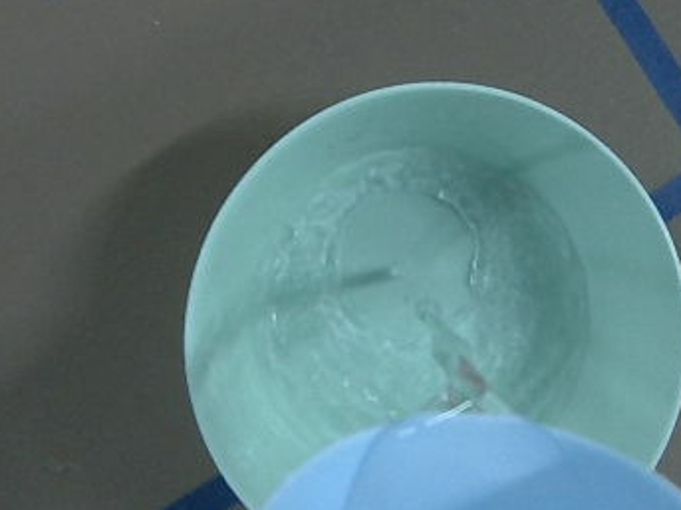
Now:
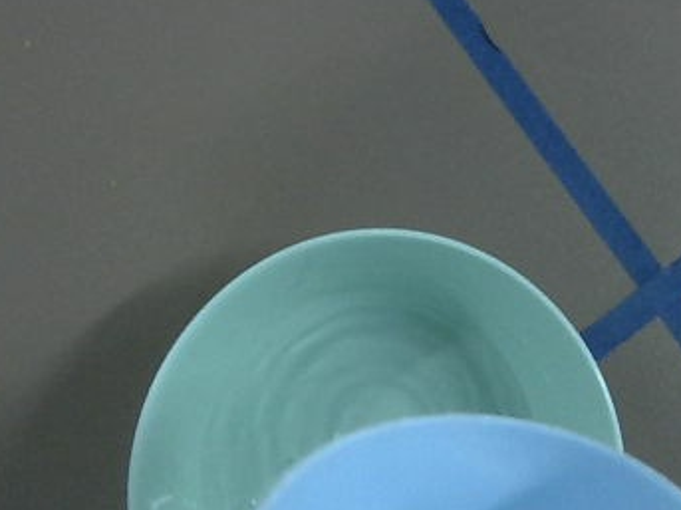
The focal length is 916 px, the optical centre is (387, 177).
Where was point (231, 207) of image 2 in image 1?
[284, 55]
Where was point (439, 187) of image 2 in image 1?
[502, 45]
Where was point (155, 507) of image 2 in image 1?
[212, 353]
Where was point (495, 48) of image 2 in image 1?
out of view
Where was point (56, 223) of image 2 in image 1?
[102, 63]
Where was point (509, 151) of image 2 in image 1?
[577, 11]
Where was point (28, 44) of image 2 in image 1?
out of view
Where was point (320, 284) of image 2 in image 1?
[381, 139]
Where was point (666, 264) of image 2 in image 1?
out of view
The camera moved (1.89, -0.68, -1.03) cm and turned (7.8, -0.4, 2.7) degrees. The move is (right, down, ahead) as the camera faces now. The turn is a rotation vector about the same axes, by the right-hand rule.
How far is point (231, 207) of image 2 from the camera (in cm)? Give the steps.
In image 1: (284, 55)
Lens distortion: small
With the camera's turn undone = (284, 55) rotated by (-7.8, 0.4, -2.7) degrees = (289, 185)
Parallax in x = 289 − 231 = 58 px
Pixels from centre = 289 − 387 = -98 px
Depth = (focal length × move right − pixels from centre × move ahead) / parallax = (916 × 1.89 − (-98) × (-1.03)) / 58 = (1731.24 − 100.94) / 58 = 1630.3 / 58 = 28.1 cm
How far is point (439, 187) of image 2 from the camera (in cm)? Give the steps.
In image 1: (502, 45)
Lens distortion: small
With the camera's turn undone = (502, 45) rotated by (-7.8, 0.4, -2.7) degrees = (504, 165)
Parallax in x = 504 − 439 = 65 px
Pixels from centre = 504 − 387 = 117 px
Depth = (focal length × move right − pixels from centre × move ahead) / parallax = (916 × 1.89 − 117 × (-1.03)) / 65 = (1731.24 − (-120.51)) / 65 = 1851.75 / 65 = 28.5 cm
